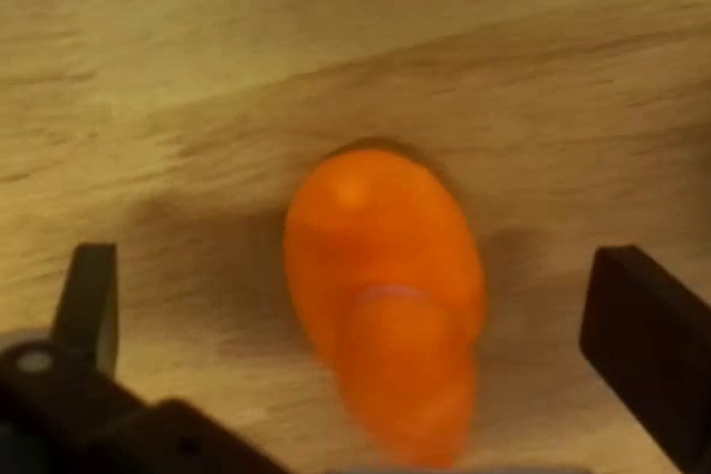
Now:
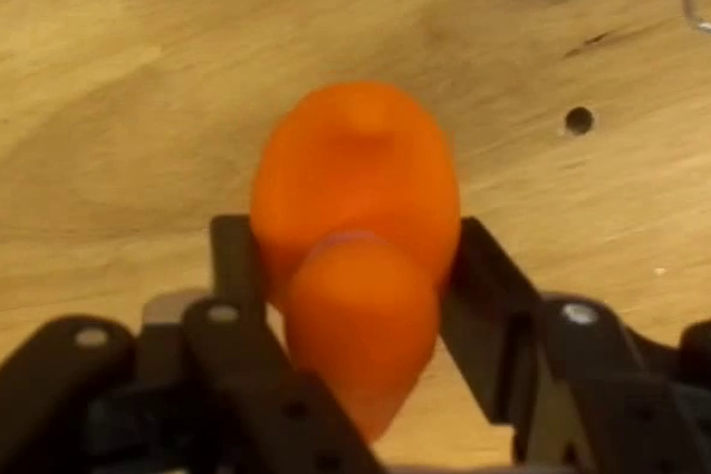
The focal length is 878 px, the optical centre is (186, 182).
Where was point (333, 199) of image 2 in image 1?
moved
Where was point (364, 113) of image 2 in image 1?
moved
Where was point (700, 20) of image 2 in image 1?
out of view
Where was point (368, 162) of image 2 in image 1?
moved
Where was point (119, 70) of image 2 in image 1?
hidden
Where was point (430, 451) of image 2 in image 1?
out of view
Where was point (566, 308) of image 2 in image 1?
on the gripper
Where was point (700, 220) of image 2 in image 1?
out of view
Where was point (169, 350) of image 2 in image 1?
on the gripper
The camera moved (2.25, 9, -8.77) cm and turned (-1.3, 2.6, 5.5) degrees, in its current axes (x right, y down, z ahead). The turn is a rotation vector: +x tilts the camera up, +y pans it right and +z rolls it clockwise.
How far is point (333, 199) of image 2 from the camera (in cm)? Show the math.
Match in image 1: it moved, so can't triangulate
Depth by eye ≈ 15.0 cm
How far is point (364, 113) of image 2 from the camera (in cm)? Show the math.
Match in image 1: it moved, so can't triangulate
Depth by eye ≈ 15.7 cm
